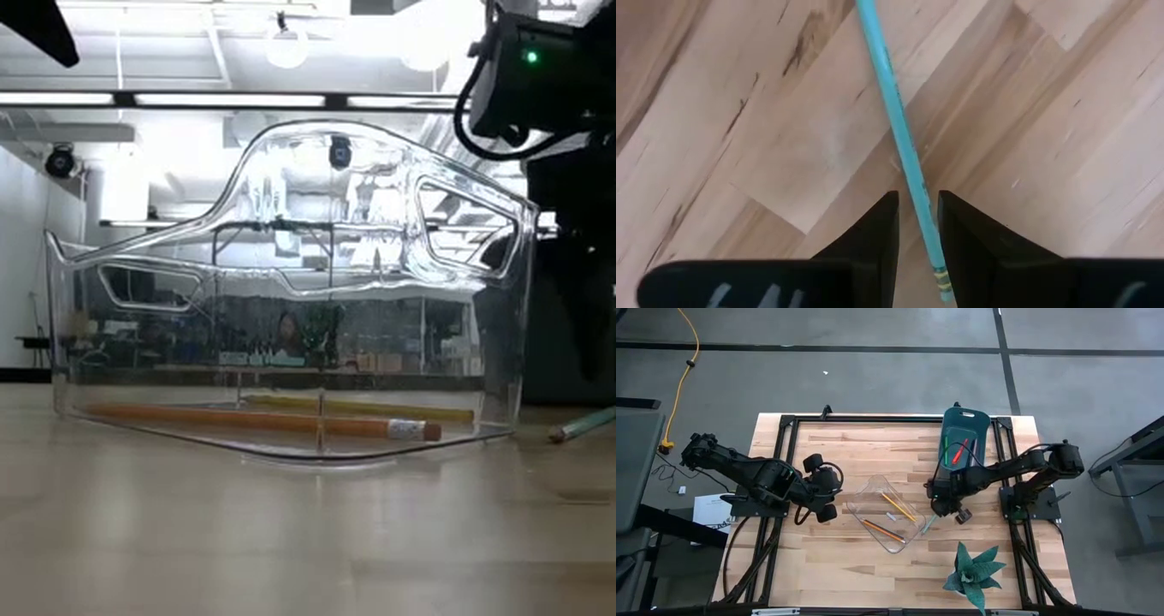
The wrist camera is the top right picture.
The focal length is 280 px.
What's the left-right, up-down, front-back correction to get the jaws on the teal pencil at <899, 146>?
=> 0.9 cm left, 1.4 cm up and 2.5 cm forward
